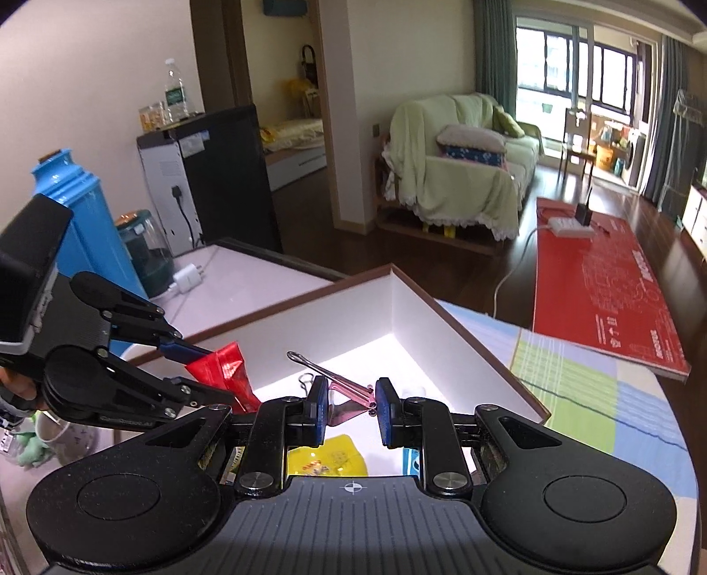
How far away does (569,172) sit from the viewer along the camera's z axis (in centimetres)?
334.8

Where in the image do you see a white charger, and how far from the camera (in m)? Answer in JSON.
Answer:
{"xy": [188, 276], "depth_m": 0.582}

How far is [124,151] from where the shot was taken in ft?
2.584

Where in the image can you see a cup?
[66,435]

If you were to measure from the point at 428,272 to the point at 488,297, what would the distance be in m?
0.390

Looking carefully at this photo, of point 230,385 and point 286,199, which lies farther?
point 286,199

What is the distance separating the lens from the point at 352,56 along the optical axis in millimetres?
1492

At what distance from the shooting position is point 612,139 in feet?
11.045

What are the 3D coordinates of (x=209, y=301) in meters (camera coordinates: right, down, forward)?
(-0.265, -0.007, 0.567)

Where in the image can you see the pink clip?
[347, 405]

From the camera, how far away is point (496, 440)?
0.069 metres

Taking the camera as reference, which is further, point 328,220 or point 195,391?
point 328,220

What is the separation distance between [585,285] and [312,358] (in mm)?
671

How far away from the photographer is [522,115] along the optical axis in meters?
3.549

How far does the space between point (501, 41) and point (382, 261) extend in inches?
140.77

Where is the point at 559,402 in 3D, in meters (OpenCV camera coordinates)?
(0.261, 0.123, 0.346)

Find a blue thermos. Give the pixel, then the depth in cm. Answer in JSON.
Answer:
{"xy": [78, 211], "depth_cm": 29.7}

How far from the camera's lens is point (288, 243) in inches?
89.11

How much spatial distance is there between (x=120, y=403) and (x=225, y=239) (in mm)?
657

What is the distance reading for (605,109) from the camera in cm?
317.7

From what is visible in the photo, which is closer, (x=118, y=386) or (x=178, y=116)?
(x=118, y=386)

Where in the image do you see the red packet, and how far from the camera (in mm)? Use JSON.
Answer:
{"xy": [225, 369], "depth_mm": 237}
